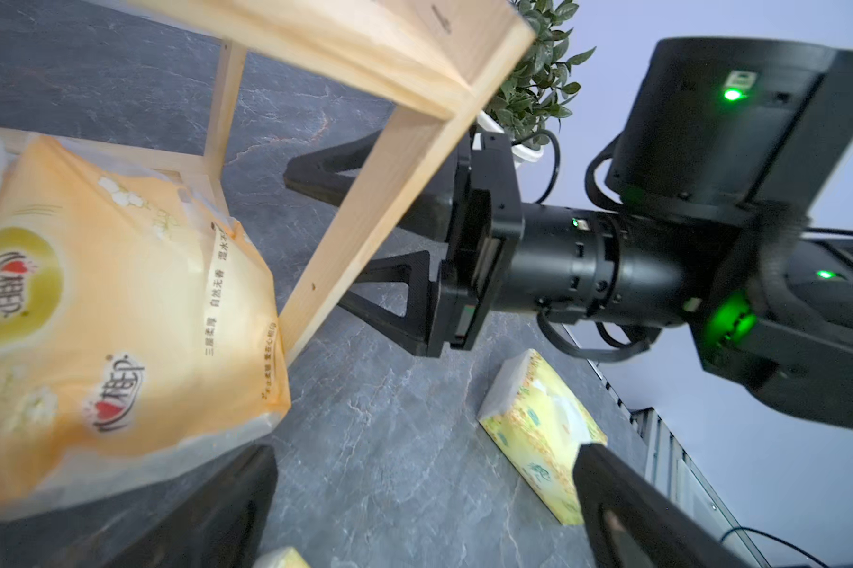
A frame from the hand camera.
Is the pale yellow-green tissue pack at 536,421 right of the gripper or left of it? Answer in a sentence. To reach the pale yellow-green tissue pack at 536,421, the hand has to go right.
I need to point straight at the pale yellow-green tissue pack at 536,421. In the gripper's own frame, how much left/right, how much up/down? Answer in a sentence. In the gripper's own frame, pointing the fingers straight at the pale yellow-green tissue pack at 536,421 calls for a shift of 10.5 centimetres to the right and 14.6 centimetres down.
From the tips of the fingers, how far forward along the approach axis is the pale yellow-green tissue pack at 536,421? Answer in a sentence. Ignoring sideways offset, the pale yellow-green tissue pack at 536,421 is ahead of the fingertips along the approach axis by 13.9 centimetres.
